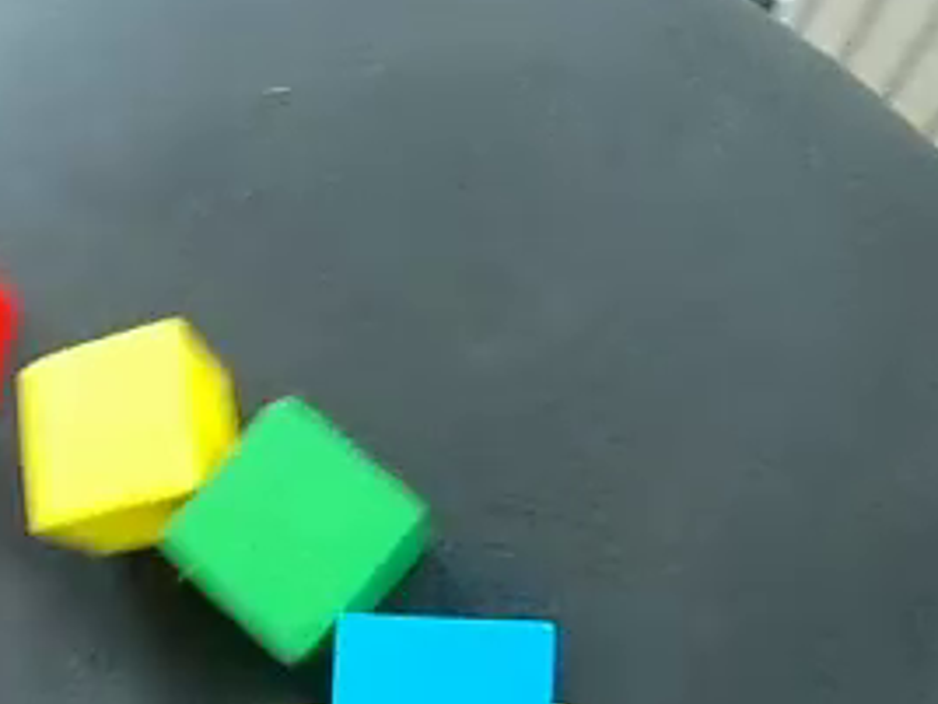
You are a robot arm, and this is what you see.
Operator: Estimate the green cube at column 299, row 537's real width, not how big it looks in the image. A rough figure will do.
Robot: 0.03 m.
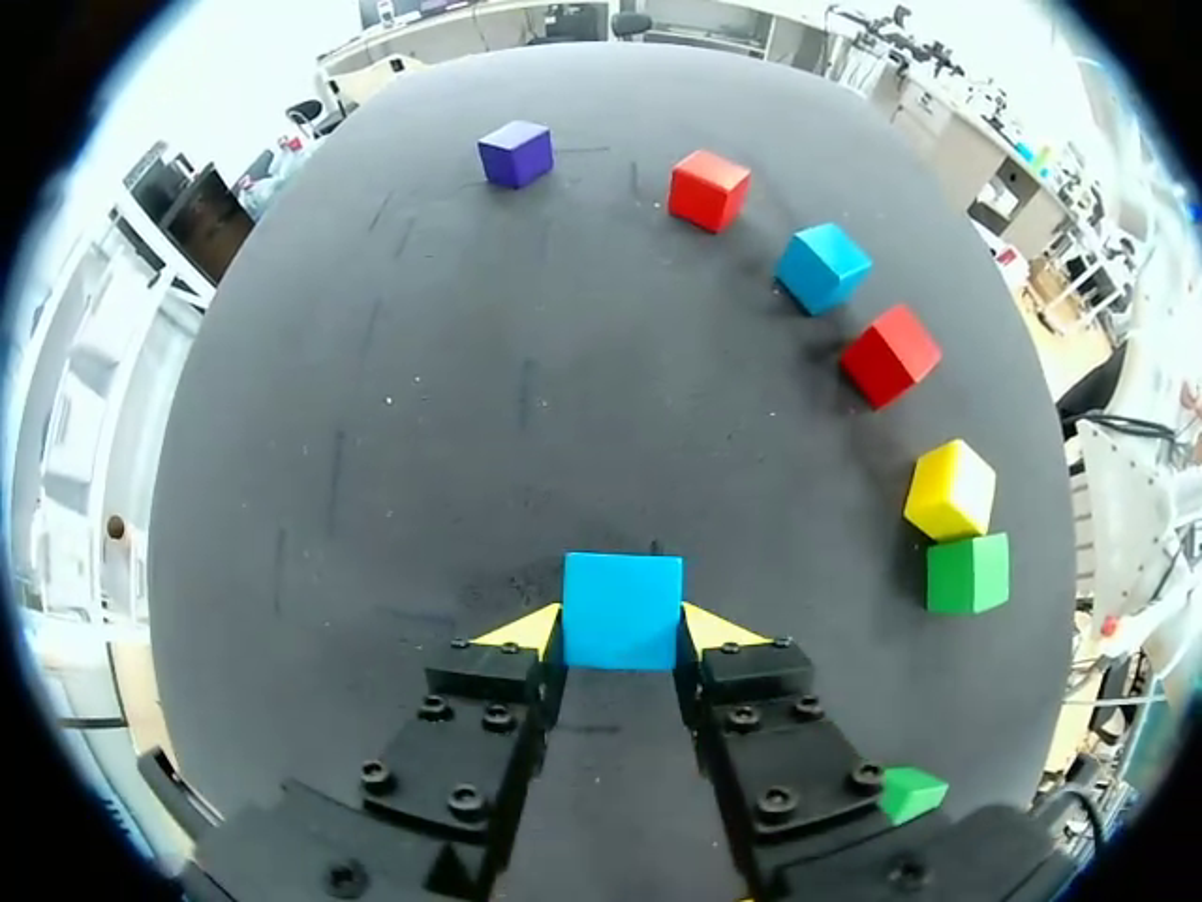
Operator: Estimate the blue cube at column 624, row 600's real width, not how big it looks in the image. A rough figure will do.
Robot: 0.03 m.
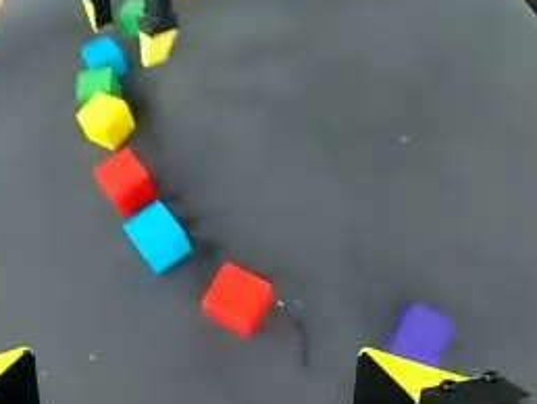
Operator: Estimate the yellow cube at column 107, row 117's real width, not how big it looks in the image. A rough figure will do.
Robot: 0.04 m.
